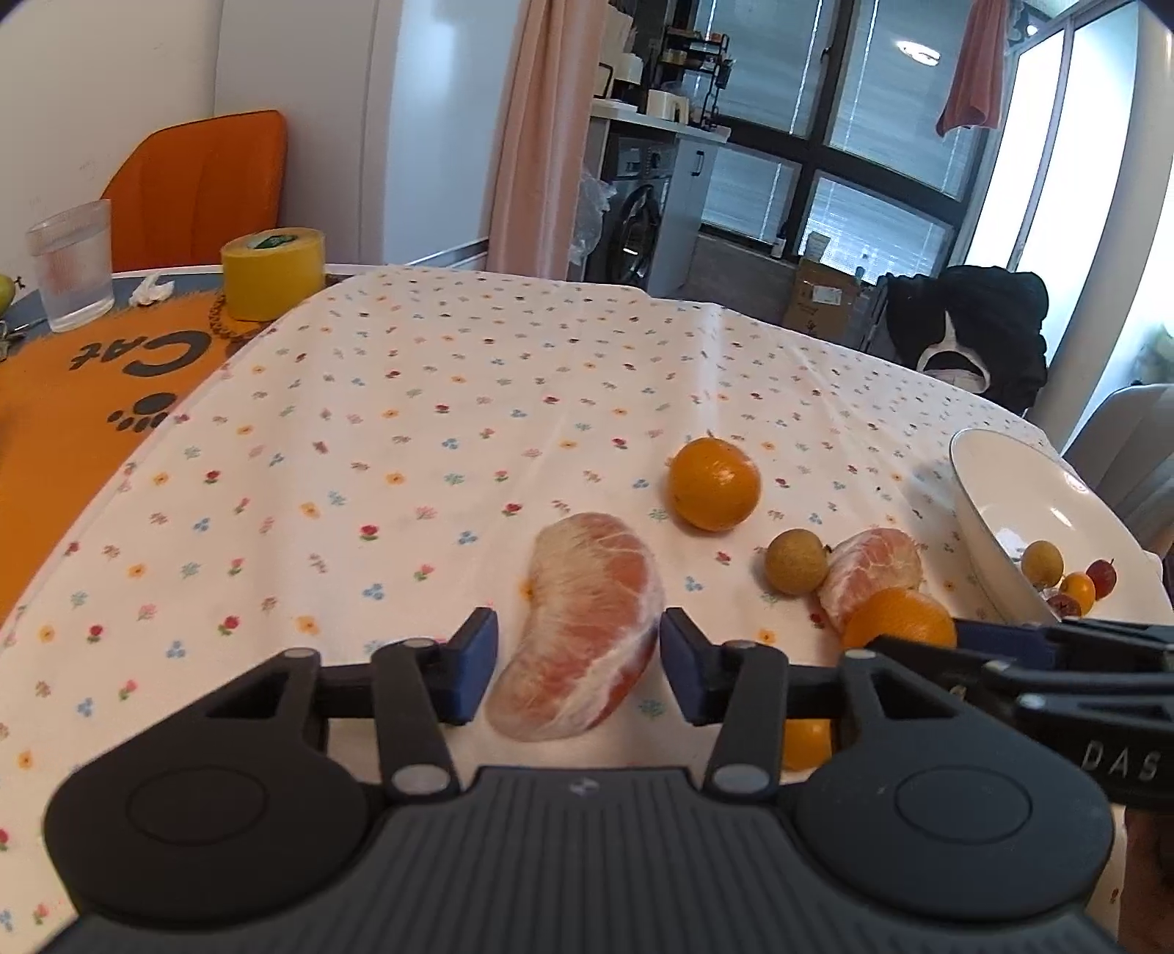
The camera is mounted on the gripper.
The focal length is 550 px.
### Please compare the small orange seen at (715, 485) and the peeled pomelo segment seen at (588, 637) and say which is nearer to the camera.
peeled pomelo segment

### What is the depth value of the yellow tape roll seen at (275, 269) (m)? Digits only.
0.307

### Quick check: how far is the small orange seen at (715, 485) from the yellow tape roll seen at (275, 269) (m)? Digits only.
0.315

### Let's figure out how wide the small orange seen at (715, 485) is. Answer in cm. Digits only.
3.8

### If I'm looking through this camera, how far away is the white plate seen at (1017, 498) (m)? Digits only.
0.273

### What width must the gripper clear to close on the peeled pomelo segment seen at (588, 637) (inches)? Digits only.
1.5

